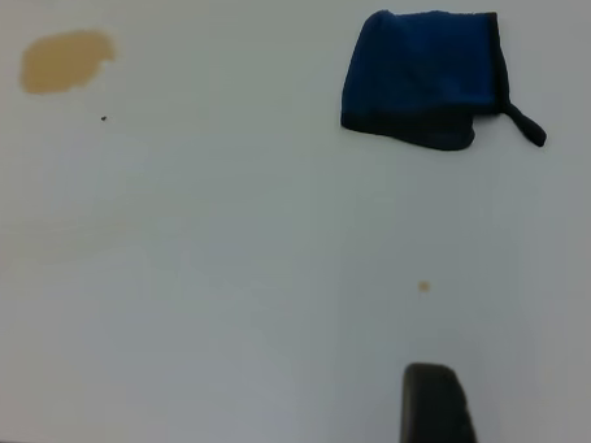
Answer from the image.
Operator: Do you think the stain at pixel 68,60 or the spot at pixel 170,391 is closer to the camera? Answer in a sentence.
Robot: Of the stain at pixel 68,60 and the spot at pixel 170,391, the one in front from the camera's view is the spot at pixel 170,391.
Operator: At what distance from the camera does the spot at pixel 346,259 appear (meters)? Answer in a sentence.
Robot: The range from the camera to the spot at pixel 346,259 is 0.528 meters.
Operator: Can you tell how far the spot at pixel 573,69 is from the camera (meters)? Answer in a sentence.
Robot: In camera coordinates, the spot at pixel 573,69 has a depth of 0.618 meters.
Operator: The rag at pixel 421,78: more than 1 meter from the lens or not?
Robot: no
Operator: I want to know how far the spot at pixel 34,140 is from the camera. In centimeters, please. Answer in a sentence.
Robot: In camera coordinates, the spot at pixel 34,140 has a depth of 57.6 centimeters.
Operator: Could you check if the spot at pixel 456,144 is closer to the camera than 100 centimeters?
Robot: yes
